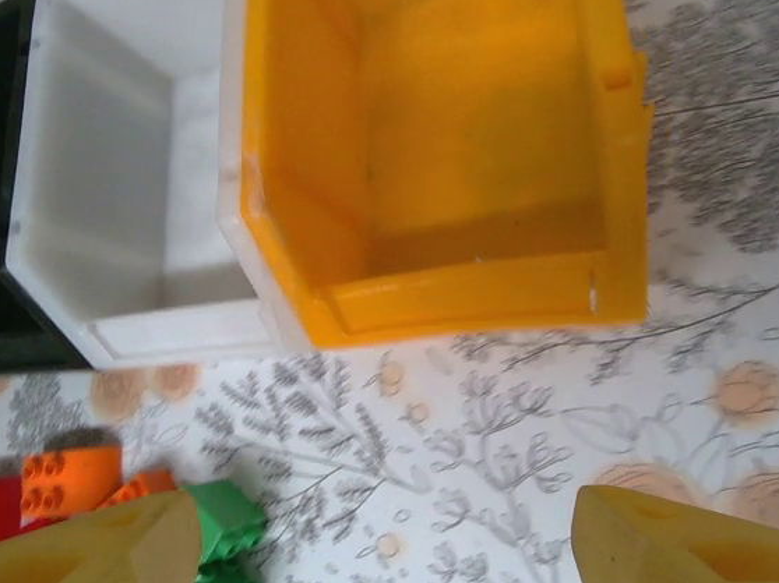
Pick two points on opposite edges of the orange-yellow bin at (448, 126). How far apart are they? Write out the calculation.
True size ≈ 12.8 cm
Edges: (245, 159), (645, 159)
Apparent size = 645 − 245 = 400 px
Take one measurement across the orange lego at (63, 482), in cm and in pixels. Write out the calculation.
True size ≈ 5.1 cm
Edges: (23, 487), (120, 477)
Apparent size = √((120 − 23)² + (487 − 477)²) = 98 px
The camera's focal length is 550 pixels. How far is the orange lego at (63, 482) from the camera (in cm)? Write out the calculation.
Depth = focal length × true size / apparent size = 550 × 5.1 / 98 = 28.6 cm
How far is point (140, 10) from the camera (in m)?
0.265
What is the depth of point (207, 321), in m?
0.229
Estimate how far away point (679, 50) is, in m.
0.208
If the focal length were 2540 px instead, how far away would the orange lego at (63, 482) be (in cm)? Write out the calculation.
Depth = focal length × true size / apparent size = 2540 × 5.1 / 98 = 132.2 cm
